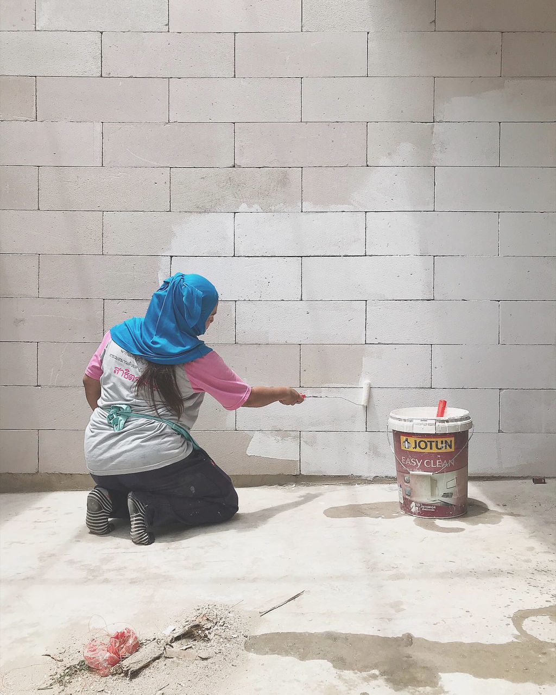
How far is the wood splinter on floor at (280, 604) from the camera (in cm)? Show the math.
Edge pixels: (259, 615), (304, 592)
True span ~ 16.5 cm
Span in pixels = sqrt((304 - 259)**2 + (615 - 592)**2) = 51 px
Focal length ~ 610 px
Distance = focal length * true span / span in pixels = 610 * 16.5 / 51 = 197.4 cm
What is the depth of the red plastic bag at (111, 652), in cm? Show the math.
Edge pixels: (88, 667), (132, 629)
True span ~ 16.0 cm
Span in pixels = sqrt((132 - 88)**2 + (667 - 629)**2) = 58 px
Distance = focal length * true span / span in pixels = 610 * 16.0 / 58 = 168.3 cm
